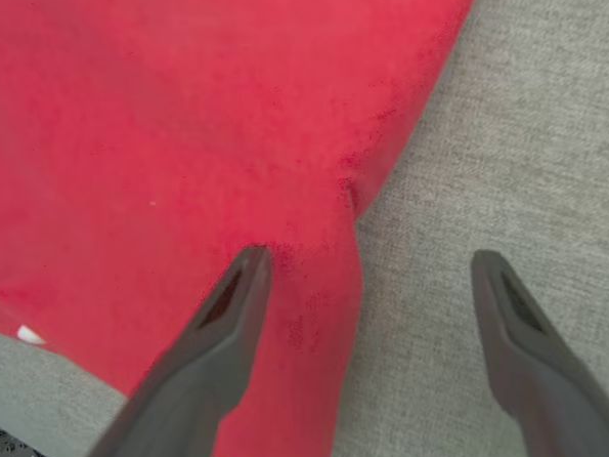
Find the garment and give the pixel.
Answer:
(105, 82)

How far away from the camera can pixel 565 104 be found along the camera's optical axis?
0.121 m

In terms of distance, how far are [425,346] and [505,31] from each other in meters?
0.088

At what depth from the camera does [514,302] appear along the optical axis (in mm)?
88

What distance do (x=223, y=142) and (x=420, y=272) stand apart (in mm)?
63

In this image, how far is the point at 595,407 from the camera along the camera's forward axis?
6.6 cm

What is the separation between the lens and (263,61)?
0.382ft

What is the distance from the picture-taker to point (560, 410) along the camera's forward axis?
2.70 inches

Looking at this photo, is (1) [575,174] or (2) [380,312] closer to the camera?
(1) [575,174]

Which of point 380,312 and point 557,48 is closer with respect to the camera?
point 557,48

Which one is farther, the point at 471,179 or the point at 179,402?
the point at 471,179

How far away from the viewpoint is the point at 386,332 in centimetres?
14.4

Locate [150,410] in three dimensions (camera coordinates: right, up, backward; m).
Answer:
(-0.020, -0.024, -0.070)

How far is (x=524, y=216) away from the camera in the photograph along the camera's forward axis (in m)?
0.127

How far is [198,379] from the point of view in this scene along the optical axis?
0.075m

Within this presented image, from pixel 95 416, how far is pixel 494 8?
0.636 ft

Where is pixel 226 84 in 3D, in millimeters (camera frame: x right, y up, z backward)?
(-18, 34, -118)
